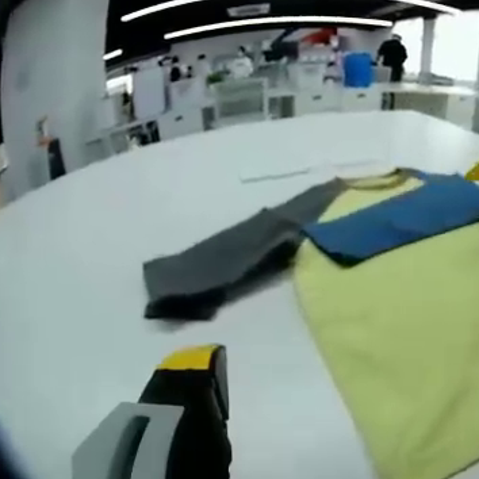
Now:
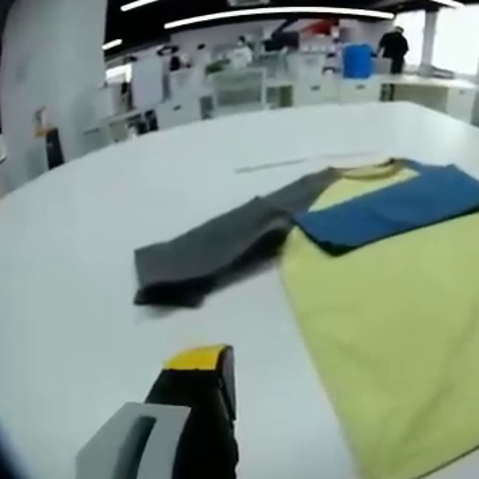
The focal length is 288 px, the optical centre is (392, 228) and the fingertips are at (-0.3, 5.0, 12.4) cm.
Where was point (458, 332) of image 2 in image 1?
[470, 338]
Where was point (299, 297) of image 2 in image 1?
[313, 308]
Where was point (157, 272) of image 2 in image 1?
[167, 285]
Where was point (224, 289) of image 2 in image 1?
[236, 301]
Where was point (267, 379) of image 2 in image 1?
[282, 389]
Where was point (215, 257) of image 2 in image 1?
[226, 270]
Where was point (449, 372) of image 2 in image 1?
[464, 377]
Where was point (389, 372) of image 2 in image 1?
[405, 380]
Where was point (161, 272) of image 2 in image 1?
[171, 285]
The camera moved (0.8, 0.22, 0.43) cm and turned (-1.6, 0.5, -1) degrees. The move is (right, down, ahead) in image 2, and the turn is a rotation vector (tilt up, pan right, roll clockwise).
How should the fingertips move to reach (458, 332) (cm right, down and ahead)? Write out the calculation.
Match in image 1: (470, 338)
Lens distortion: too large to triangulate
Estimated depth ~ 22.2 cm
Right of the camera ~ 5.4 cm
Down from the camera ~ 8.5 cm
Offset = (right, down, depth) - fingertips = (5.4, 8.5, 22.2) - (-0.3, 5.0, 12.4) = (5.7, 3.5, 9.8) cm
If I closed now, would that point be between the fingertips? no
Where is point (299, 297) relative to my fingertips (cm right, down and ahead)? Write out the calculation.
Match in image 1: (313, 308)
Lens distortion: small
Without the rotation = (313, 308) rotated by (1.6, -0.5, 1) degrees = (310, 298)
Parallax in x = 310 - 299 = 11 px
Pixels from centre = 310 - 392 = -82 px
Depth = (focal length * move right - pixels from centre * move ahead) / parallax = (288 * 0.8 - (-82) * 0.43) / 11 = (230.4 - (-35.26)) / 11 = 265.66 / 11 = 24.2 cm
Right of the camera ~ -8.2 cm
Down from the camera ~ 6.1 cm
Offset = (right, down, depth) - fingertips = (-8.2, 6.1, 24.2) - (-0.3, 5.0, 12.4) = (-7.9, 1.1, 11.8) cm
If I closed now, would that point be between the fingertips? no
